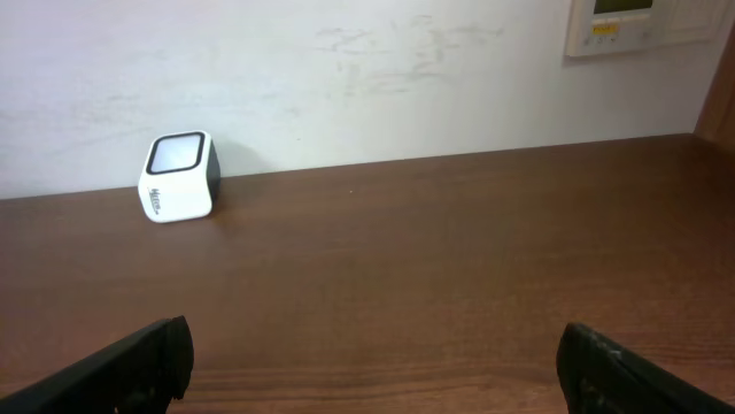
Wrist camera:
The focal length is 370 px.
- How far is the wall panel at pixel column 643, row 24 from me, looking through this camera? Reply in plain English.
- In this image, the depth of the wall panel at pixel column 643, row 24 is roughly 0.524 meters.
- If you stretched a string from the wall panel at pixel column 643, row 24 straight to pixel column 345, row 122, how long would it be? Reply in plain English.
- The wall panel at pixel column 643, row 24 and pixel column 345, row 122 are 0.451 meters apart.
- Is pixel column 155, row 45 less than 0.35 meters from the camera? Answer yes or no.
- No.
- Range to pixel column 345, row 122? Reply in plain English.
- Relative to the camera, pixel column 345, row 122 sits at a depth of 0.598 meters.
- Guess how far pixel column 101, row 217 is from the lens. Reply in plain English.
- The distance from the camera to pixel column 101, row 217 is 0.545 meters.
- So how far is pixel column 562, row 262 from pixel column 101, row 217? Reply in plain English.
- The actual distance between pixel column 562, row 262 and pixel column 101, row 217 is close to 0.612 meters.
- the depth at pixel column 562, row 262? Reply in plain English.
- The depth of pixel column 562, row 262 is 0.370 meters.
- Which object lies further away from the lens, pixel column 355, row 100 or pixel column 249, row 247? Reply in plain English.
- Of pixel column 355, row 100 and pixel column 249, row 247, the camera is farther from pixel column 355, row 100.
